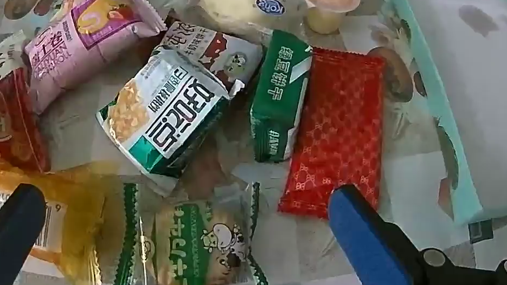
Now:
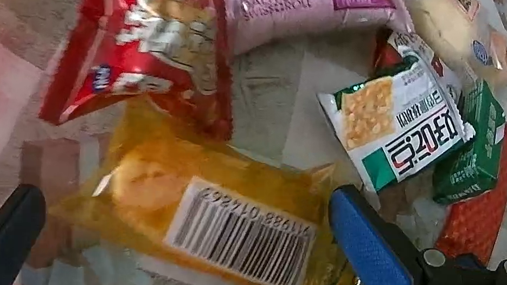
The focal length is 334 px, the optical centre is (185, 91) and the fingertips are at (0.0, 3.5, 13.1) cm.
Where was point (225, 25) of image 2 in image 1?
[25, 94]
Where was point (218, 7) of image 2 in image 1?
[12, 84]
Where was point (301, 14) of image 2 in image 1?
[67, 64]
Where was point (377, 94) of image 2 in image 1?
[127, 96]
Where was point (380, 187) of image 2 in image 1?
[152, 167]
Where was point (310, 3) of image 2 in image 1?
[69, 53]
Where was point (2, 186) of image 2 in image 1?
out of view
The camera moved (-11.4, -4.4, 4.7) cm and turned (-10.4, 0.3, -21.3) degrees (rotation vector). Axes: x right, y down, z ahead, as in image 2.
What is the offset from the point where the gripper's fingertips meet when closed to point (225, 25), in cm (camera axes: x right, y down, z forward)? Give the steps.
Match in image 1: (25, 94)
Lens distortion: too large to triangulate
Depth by eye ≈ 15.2 cm
Right of the camera = (x - centre x) × depth / focal length = (225 - 185) × 15.2 / 334 = 1.8 cm
Down from the camera = (y - centre y) × depth / focal length = (25 - 91) × 15.2 / 334 = -3.0 cm
Offset = (right, down, depth) - fingertips = (1.8, -3.0, 15.2) - (0.0, 3.5, 13.1) = (1.8, -6.5, 2.1) cm
Is that point where the fingertips would close? no
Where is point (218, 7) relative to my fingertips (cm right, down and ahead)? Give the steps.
Match in image 1: (12, 84)
Lens distortion: too large to triangulate
Depth by eye ≈ 15.0 cm
Right of the camera = (x - centre x) × depth / focal length = (218 - 185) × 15.0 / 334 = 1.5 cm
Down from the camera = (y - centre y) × depth / focal length = (7 - 91) × 15.0 / 334 = -3.8 cm
Offset = (right, down, depth) - fingertips = (1.5, -3.8, 15.0) - (0.0, 3.5, 13.1) = (1.5, -7.3, 1.9) cm
Is that point where the fingertips would close? no
